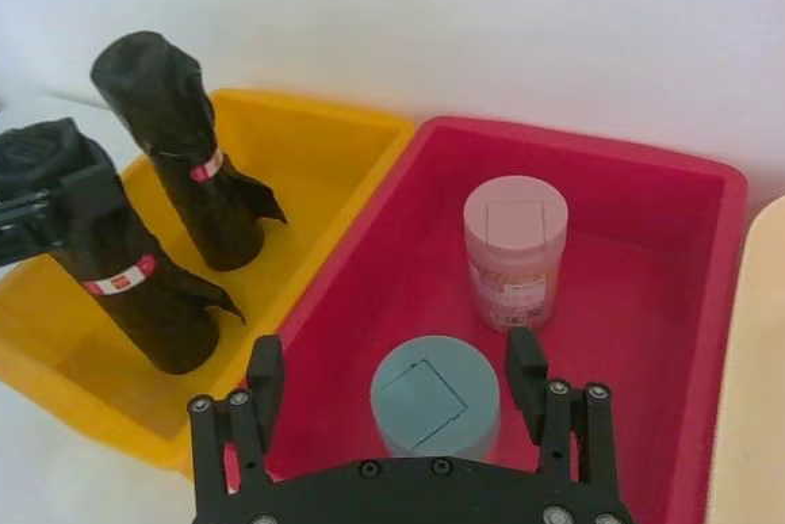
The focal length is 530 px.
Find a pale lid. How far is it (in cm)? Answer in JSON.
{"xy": [516, 251], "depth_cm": 24.6}
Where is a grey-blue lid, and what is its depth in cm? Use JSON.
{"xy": [435, 397], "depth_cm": 20.0}
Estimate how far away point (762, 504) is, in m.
0.232
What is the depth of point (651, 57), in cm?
26.9
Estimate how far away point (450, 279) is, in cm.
33.7
